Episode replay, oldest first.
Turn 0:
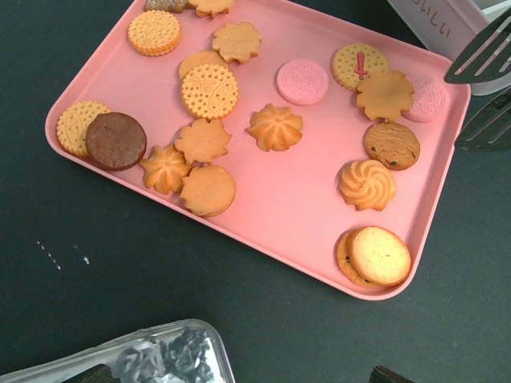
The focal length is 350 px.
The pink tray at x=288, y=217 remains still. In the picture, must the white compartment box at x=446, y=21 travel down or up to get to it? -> down
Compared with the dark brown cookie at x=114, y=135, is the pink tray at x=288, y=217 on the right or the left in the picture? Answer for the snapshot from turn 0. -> right
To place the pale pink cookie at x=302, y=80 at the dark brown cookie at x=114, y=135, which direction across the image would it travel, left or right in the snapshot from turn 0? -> left
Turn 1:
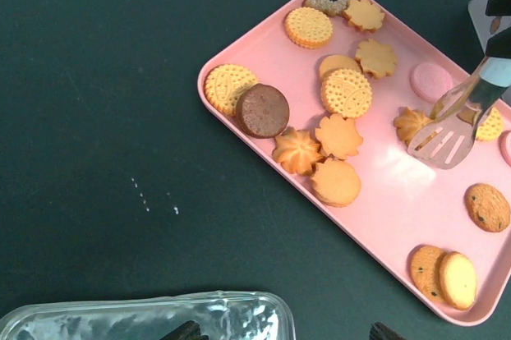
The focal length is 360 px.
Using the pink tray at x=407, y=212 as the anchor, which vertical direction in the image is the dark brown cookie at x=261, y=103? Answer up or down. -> up
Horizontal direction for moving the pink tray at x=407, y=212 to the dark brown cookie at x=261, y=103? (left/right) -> left
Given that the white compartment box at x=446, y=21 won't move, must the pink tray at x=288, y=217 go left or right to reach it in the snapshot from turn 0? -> right
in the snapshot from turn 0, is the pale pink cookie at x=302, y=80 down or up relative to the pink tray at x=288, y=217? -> up
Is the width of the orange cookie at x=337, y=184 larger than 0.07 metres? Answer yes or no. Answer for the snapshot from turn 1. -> no
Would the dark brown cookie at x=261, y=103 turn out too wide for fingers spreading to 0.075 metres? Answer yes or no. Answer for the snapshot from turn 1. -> no
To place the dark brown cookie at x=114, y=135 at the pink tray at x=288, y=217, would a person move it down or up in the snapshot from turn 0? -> down
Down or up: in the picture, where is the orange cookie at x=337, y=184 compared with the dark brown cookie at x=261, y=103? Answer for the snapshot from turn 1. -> down
